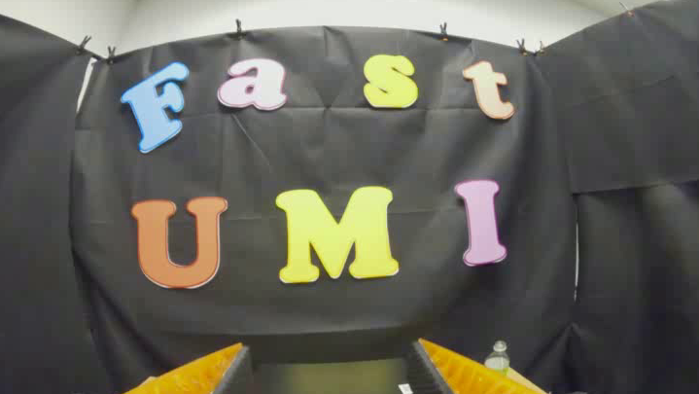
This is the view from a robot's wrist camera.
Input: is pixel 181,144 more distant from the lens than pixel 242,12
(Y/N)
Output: N.
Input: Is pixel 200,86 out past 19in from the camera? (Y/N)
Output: Y.
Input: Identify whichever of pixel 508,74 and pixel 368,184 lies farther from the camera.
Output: Pixel 508,74.
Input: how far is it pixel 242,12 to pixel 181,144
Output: 30.6in.
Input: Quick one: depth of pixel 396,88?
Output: 41.7in.
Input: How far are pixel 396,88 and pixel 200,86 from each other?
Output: 27.3in.
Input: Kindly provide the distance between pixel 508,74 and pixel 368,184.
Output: 34.2in.
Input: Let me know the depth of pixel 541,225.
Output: 38.6in.
